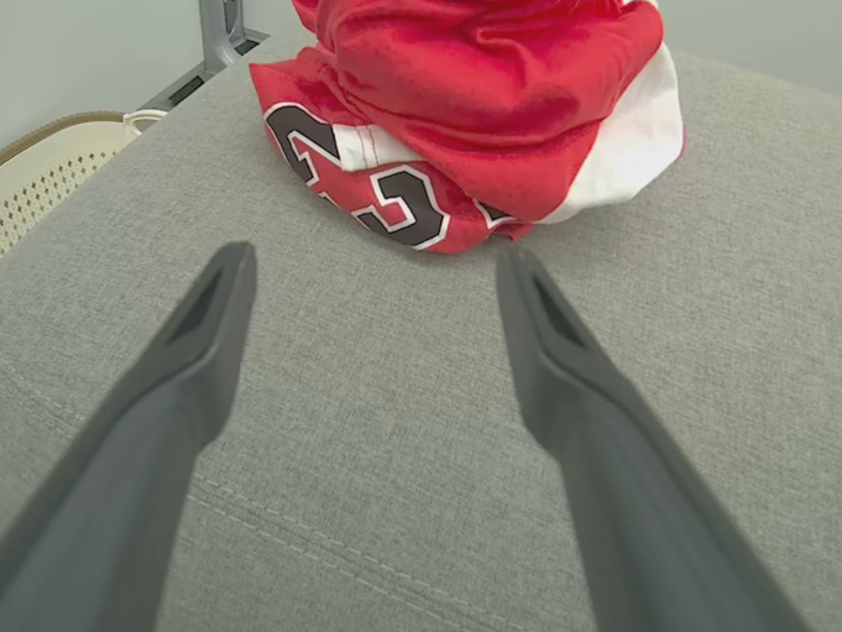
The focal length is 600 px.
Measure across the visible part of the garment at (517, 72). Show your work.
Actual size ≈ 19.1 cm
Opposite edges: (259, 94), (670, 60)
Size in the image = √((670 - 259)² + (94 - 60)²) = 412 px
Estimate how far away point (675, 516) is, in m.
0.06
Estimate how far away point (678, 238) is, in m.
0.31
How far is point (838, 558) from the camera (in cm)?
21.0
